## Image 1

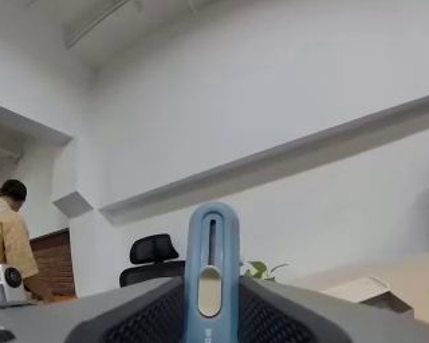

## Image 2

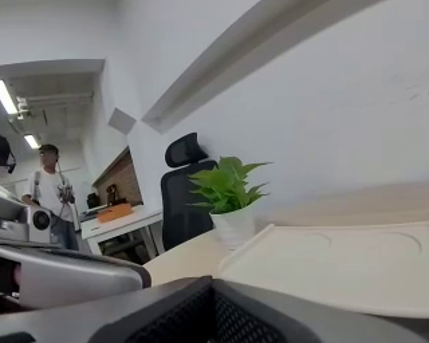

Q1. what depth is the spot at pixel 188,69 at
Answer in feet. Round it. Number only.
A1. 3

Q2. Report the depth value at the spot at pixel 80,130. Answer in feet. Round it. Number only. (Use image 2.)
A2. 16

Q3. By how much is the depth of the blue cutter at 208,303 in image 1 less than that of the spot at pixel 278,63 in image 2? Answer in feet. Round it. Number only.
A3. 2

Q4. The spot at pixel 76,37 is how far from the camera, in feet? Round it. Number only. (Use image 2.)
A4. 4

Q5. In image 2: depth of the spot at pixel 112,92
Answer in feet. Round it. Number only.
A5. 5

